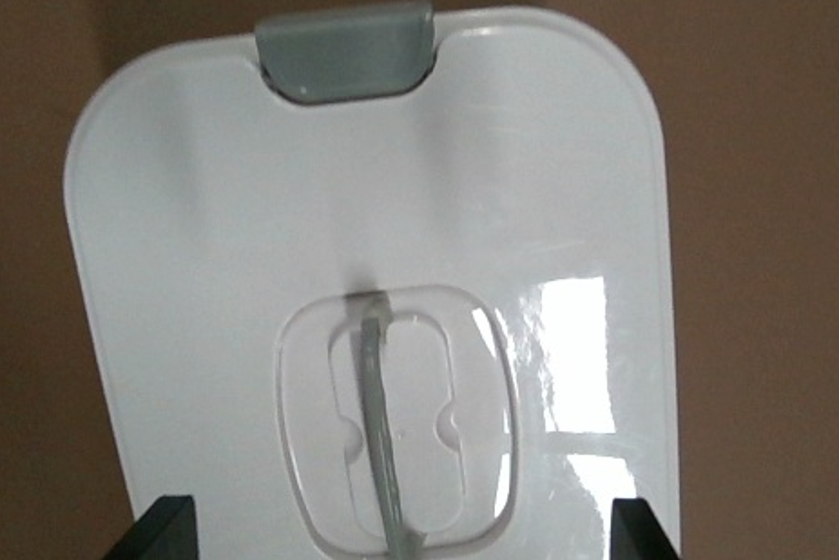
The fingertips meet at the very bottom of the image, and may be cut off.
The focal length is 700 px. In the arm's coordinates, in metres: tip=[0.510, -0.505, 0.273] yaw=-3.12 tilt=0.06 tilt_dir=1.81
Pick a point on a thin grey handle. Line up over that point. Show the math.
Thin grey handle: pixel (368, 347)
Spot straight below the gripper: (420, 386)
Error right in the picture ≈ -0.021 m
Error up in the picture ≈ 0.017 m
Picture right, in the arm's axes = (cos(yaw), sin(yaw)) = (cos(-3.12), sin(-3.12)) = (-1.000, -0.022)
Picture up, in the arm's axes = (-sin(yaw), cos(yaw)) = (0.022, -1.000)
Move = error right × picture right + error up × picture up = -0.021 × (-1.000, -0.022) + 0.017 × (0.022, -1.000) = (0.021, -0.017) m
Target = tip + move = (0.510, -0.505) + (0.021, -0.017) = (0.531, -0.522) m
Distance to move = √(0.021² + (-0.017)²) = 0.027 m
Lined up before moving (within 0.02 m)? 0.027 ≥ 0.02, so no
